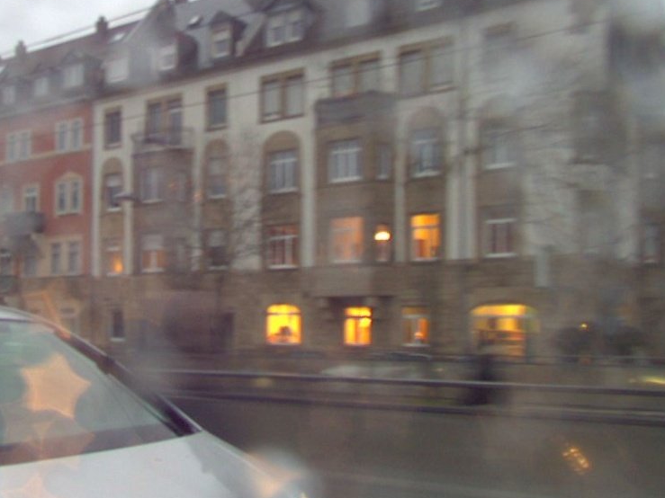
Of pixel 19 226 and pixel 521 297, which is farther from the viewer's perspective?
pixel 19 226

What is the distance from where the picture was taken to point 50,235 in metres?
50.3

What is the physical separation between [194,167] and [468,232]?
14.4 metres

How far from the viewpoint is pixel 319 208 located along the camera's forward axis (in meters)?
41.1

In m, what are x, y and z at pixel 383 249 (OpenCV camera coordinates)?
(2.05, 0.05, 40.39)

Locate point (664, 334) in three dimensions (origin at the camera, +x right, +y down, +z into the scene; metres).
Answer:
(14.78, 3.96, 46.14)

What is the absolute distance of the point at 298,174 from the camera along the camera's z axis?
42957 mm

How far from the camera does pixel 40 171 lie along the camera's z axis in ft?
168

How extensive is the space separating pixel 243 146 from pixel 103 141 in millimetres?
9361

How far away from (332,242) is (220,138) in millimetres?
8604

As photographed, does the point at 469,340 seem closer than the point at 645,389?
No

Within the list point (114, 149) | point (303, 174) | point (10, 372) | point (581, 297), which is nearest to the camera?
point (10, 372)

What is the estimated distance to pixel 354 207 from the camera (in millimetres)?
40310

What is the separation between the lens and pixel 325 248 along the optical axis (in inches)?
1612

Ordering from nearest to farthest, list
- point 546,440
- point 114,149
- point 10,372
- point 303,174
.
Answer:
point 10,372, point 546,440, point 303,174, point 114,149

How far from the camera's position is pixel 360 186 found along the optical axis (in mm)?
40311

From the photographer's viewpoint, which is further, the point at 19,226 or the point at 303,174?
the point at 19,226

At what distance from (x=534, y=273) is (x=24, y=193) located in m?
29.6

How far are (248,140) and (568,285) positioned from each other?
52.8ft

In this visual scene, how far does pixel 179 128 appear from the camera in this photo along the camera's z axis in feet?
168

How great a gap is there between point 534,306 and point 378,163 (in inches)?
339

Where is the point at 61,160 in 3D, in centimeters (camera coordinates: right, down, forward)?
(-1545, -508, 5028)

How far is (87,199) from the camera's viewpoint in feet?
161
